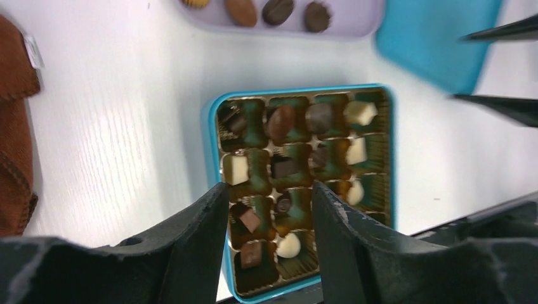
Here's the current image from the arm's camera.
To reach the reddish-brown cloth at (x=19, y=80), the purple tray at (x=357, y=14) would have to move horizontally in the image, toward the left.
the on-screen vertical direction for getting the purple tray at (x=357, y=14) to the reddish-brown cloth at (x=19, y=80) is down
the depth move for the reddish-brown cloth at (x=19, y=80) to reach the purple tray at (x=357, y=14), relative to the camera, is farther
